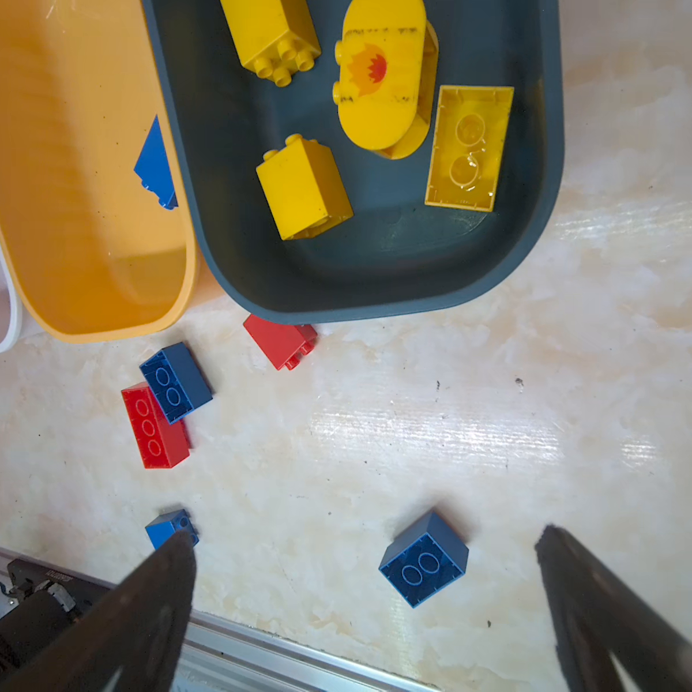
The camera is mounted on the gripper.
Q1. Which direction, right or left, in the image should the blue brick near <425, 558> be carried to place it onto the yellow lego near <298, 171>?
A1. left

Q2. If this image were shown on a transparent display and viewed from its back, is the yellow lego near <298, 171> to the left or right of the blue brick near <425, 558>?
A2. right

